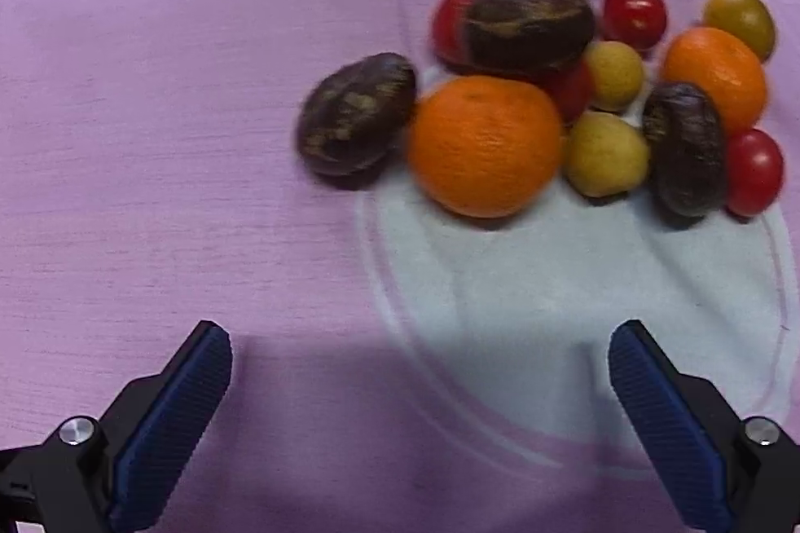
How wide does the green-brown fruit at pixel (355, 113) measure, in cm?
approx. 3.9 cm
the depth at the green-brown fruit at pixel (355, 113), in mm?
approx. 132 mm
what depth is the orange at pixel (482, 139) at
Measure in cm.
approx. 12.8 cm
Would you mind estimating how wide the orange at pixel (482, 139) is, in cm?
approx. 4.3 cm
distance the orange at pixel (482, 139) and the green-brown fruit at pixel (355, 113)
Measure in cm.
approx. 3.4 cm
